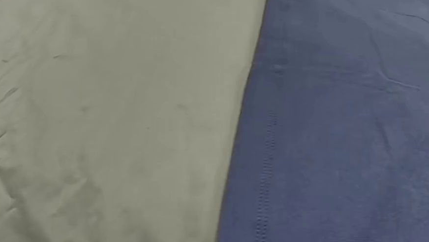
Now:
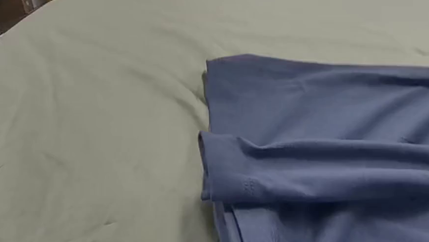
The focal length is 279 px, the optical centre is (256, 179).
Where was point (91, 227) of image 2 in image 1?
[163, 26]
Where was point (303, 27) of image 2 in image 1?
out of view
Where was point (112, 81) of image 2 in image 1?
out of view
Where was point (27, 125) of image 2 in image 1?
out of view
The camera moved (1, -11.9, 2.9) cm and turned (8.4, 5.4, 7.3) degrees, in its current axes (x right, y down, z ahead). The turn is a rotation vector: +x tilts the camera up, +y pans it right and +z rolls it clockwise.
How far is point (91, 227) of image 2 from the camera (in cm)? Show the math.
In image 1: (163, 26)
Lens distortion: too large to triangulate
Depth ~ 17.9 cm
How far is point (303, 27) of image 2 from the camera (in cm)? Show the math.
In image 1: out of view, so can't triangulate
Depth ~ 39.9 cm
